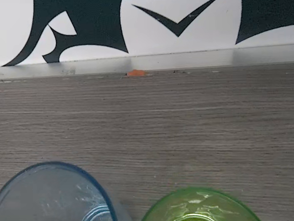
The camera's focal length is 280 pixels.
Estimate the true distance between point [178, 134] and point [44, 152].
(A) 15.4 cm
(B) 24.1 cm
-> (A) 15.4 cm
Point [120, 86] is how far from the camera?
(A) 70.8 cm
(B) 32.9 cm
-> (B) 32.9 cm
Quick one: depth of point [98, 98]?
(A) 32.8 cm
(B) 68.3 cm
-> (A) 32.8 cm
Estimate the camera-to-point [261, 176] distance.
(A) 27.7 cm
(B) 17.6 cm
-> (A) 27.7 cm
